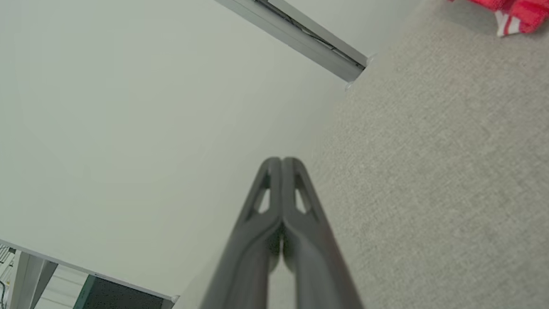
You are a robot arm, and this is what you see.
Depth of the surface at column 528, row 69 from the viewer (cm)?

about 18.9 cm

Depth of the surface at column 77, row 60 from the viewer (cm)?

about 72.2 cm

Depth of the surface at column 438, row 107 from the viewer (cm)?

about 24.3 cm

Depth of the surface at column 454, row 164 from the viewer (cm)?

about 20.6 cm

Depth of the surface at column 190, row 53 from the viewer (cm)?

about 70.0 cm

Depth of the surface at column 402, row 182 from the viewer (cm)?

about 24.1 cm

